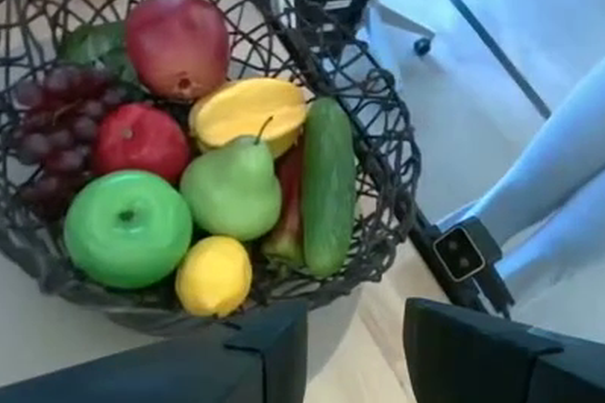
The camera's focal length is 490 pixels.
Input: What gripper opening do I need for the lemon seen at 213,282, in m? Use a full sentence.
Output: The breadth of the lemon seen at 213,282 is about 0.050 m.
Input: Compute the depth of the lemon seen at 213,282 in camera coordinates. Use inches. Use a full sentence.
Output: Along the camera's viewing axis, the lemon seen at 213,282 is 12.8 in out.
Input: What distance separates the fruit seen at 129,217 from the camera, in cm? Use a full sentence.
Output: The fruit seen at 129,217 lies at roughly 30.5 cm from the camera.
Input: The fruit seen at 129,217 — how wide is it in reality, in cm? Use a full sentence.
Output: The real-world width of the fruit seen at 129,217 is close to 7.5 cm.
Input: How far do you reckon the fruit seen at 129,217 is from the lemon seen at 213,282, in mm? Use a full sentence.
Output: The segment joining the fruit seen at 129,217 and the lemon seen at 213,282 has a length of 67 mm.
